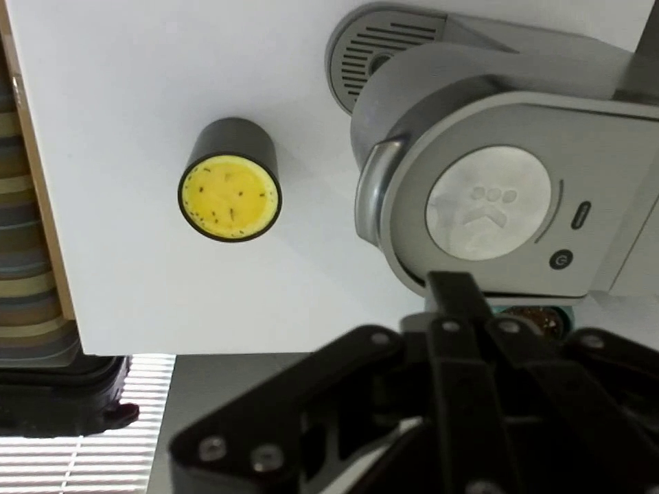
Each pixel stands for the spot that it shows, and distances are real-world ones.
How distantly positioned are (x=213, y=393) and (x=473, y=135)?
1005 mm

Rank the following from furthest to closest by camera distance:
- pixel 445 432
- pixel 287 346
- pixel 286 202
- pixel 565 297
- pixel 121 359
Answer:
pixel 121 359
pixel 287 346
pixel 286 202
pixel 565 297
pixel 445 432

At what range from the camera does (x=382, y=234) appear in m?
0.24

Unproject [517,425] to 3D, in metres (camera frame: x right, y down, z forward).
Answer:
(0.036, 0.034, 0.093)

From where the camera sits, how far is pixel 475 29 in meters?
0.40

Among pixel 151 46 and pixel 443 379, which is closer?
pixel 443 379

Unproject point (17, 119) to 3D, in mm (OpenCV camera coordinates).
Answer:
(-328, -135, 558)

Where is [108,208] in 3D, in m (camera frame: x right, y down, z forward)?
(-0.232, -0.041, 0.550)

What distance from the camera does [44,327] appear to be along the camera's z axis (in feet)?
2.28

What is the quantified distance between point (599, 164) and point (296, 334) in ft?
1.62

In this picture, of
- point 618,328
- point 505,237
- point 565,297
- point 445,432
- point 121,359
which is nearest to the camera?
point 445,432

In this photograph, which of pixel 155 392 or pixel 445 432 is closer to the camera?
pixel 445 432

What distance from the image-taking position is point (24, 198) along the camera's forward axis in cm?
60.0

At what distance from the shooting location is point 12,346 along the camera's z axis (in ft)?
2.29

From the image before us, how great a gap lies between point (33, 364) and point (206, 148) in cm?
47.7

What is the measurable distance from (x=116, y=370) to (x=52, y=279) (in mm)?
408

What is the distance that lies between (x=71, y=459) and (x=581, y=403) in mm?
1182

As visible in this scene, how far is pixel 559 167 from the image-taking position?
23.5cm

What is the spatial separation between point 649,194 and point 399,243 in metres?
0.14

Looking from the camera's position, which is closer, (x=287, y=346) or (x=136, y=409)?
(x=287, y=346)

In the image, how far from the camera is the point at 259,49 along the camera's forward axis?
0.47m

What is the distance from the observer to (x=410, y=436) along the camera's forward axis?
9.1cm

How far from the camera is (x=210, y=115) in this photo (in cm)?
50.4
